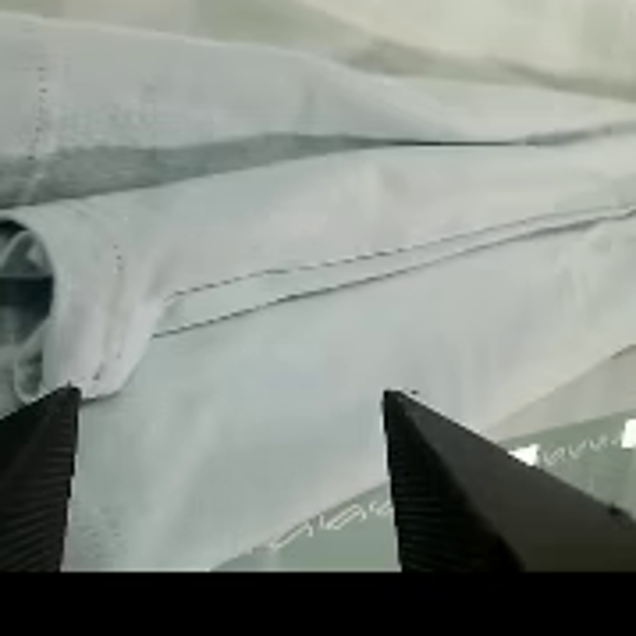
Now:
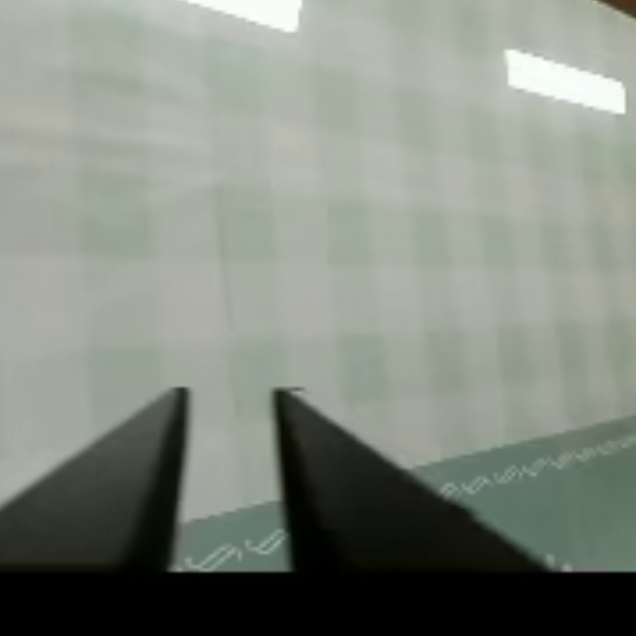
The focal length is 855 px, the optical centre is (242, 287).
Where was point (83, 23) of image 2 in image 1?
out of view
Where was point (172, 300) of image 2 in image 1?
[266, 202]
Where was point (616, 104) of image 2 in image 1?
out of view
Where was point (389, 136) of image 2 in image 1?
[574, 21]
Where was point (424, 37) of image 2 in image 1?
out of view
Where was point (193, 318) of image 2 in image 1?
[284, 232]
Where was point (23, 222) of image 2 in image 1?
[100, 44]
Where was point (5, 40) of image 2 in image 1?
out of view
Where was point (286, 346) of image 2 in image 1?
[375, 284]
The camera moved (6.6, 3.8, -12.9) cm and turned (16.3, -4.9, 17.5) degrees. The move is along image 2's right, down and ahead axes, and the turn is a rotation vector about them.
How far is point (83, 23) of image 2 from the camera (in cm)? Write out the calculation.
In image 1: out of view, so can't triangulate
Estimated depth ≈ 38.1 cm
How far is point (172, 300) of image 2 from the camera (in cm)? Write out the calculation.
In image 1: (266, 202)
Lens distortion: small
With the camera's turn undone = (266, 202) rotated by (-16.3, 4.9, -17.5) degrees = (350, 429)
Shift in x = 350 - 172 = 178 px
Pixels from centre = 350 - 242 = 108 px
Depth = (focal length · move right - pixels from centre · move ahead) / shift = (855 · 6.6 - 108 · (-12.9)) / 178 = (5643 - (-1393.2)) / 178 = 7036.2 / 178 = 39.5 cm
